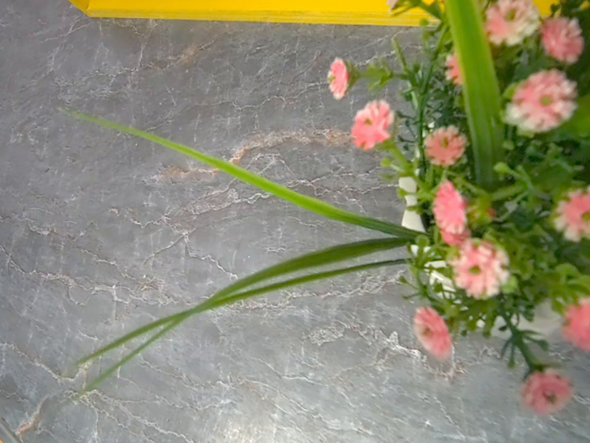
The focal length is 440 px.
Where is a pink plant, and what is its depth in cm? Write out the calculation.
Location: (542, 106)
Endpoints: (518, 86), (568, 118)
Size in pixels = √((568 − 518)² + (118 − 86)²) = 59 px
Real size ≈ 1.1 cm
Depth = focal length × real size ÷ size in pixels = 440 × 1.1 ÷ 59 = 8.2 cm
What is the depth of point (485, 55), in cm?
9.6
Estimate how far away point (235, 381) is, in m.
0.282
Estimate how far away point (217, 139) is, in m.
0.335
